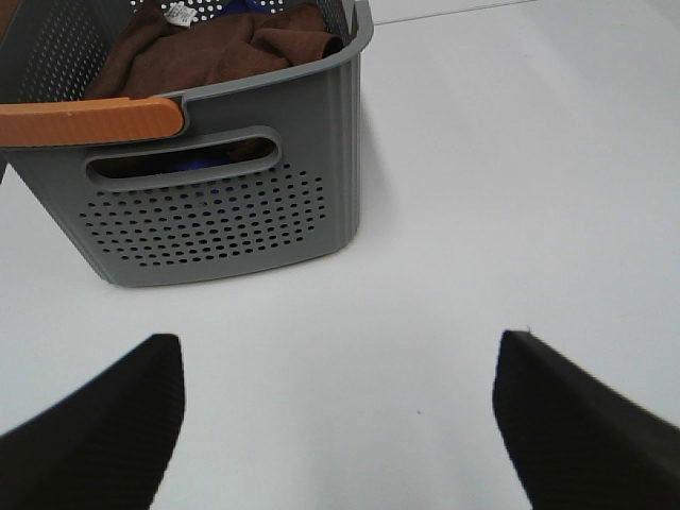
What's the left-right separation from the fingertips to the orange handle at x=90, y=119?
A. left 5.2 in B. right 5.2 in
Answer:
A
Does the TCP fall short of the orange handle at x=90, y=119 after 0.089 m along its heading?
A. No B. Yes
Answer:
B
